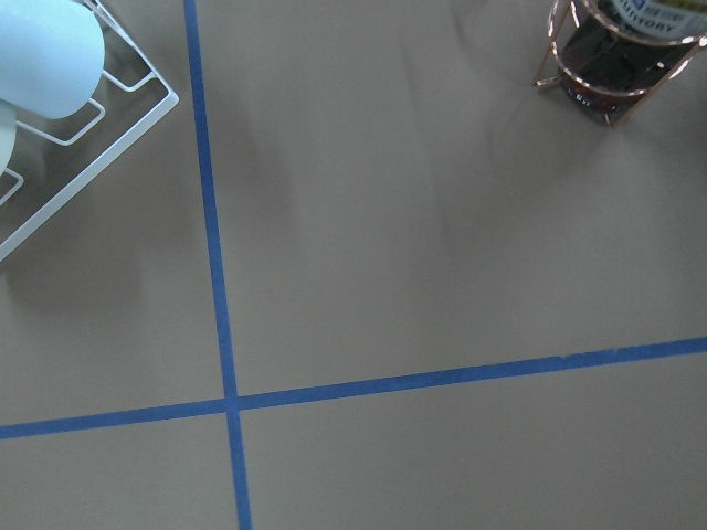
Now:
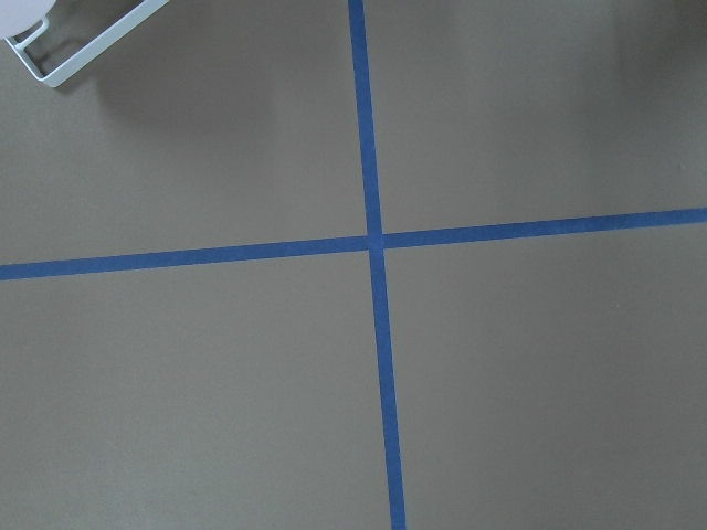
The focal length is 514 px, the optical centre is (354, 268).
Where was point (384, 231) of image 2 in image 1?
[239, 394]
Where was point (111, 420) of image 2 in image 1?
out of view
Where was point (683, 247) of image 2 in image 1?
[522, 399]
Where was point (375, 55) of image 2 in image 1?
[226, 238]
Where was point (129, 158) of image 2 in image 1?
[30, 339]
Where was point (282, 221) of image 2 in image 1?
[151, 388]
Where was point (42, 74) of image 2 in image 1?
out of view
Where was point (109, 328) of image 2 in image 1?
[13, 488]
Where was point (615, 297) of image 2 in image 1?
[459, 451]
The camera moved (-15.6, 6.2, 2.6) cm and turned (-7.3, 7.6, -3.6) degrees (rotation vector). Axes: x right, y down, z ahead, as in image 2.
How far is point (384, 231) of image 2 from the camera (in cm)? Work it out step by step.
Match in image 1: (239, 394)
Lens distortion: small
Without the rotation = (239, 394) rotated by (7.3, -7.6, 3.6) degrees = (162, 320)
Disparity in x = 162 - 384 = -222 px
Pixels from centre = 162 - 354 = -192 px
Depth = (focal length × move right - pixels from centre × move ahead) / disparity = (514 × (-15.6) - (-192) × 2.6) / (-222) = (-8018.4 - (-499.2)) / (-222) = -7519.2 / (-222) = 33.9 cm
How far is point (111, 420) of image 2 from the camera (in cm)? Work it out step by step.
Match in image 1: out of view, so can't triangulate
Depth by eye ≈ 34.3 cm
